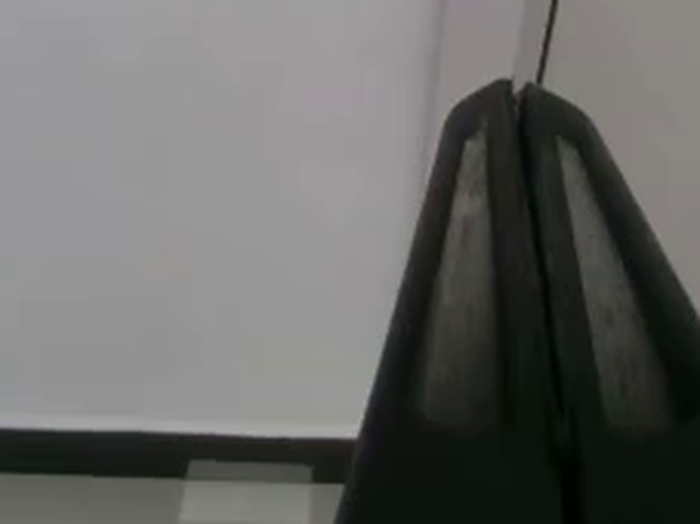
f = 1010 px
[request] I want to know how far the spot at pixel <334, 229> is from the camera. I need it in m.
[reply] Seen from the camera, the spot at pixel <334, 229> lies at a depth of 0.846 metres.
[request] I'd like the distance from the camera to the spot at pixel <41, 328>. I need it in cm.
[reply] The spot at pixel <41, 328> sits 93.9 centimetres from the camera.
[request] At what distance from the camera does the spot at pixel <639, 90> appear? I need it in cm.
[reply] The estimated depth of the spot at pixel <639, 90> from the camera is 37.6 centimetres.
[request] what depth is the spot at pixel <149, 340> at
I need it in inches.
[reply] In camera coordinates, the spot at pixel <149, 340> has a depth of 37.4 inches.
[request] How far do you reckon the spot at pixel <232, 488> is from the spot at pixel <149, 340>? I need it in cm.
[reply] distance from the spot at pixel <232, 488> to the spot at pixel <149, 340> is roughly 21.4 centimetres
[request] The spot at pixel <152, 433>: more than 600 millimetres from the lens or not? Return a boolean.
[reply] true
